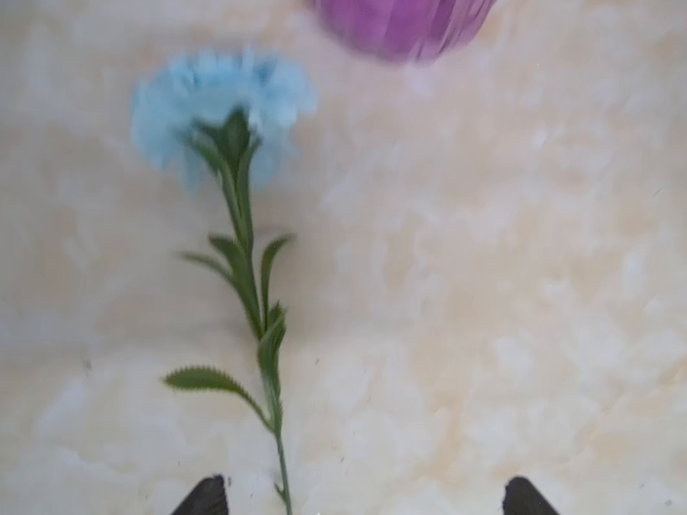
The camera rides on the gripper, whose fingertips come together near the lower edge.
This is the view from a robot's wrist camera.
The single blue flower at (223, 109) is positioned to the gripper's left.
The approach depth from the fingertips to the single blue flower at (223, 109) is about 10.2 cm.
